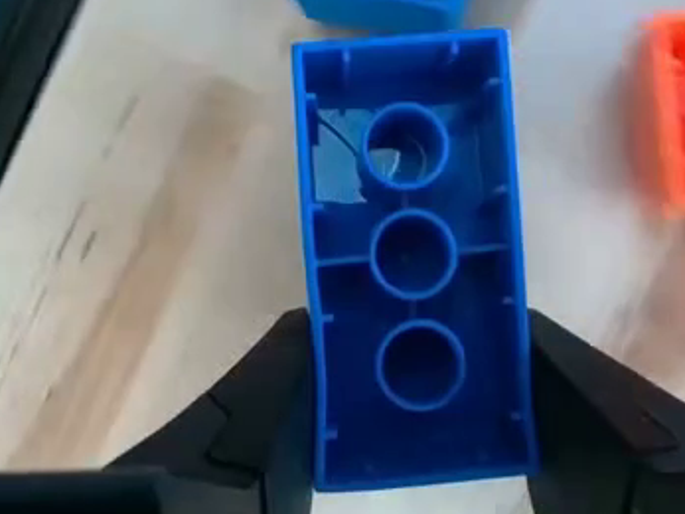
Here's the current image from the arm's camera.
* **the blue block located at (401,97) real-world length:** 2.5 inches
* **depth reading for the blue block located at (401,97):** 3.9 inches
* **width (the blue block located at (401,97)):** 1.2 inches
